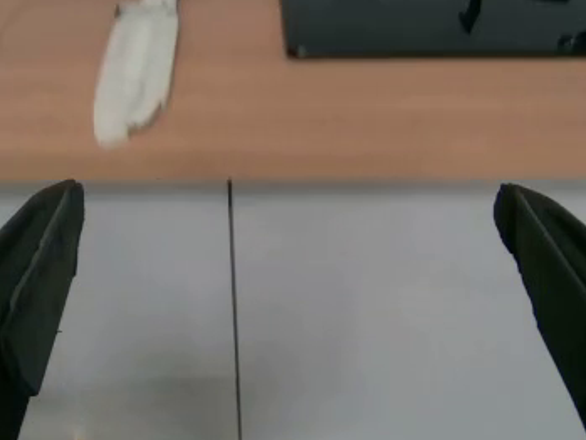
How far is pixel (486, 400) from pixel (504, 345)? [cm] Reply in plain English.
It's about 10.8 centimetres.
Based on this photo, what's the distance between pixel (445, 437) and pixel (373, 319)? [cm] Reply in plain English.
I get 26.8 centimetres.
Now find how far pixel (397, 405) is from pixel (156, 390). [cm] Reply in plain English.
Somewhere around 23.1 centimetres.
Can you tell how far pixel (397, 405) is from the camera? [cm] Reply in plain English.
It's about 54.3 centimetres away.
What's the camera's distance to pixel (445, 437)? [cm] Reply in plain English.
Approximately 61.3 centimetres.
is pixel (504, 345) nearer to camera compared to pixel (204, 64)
no
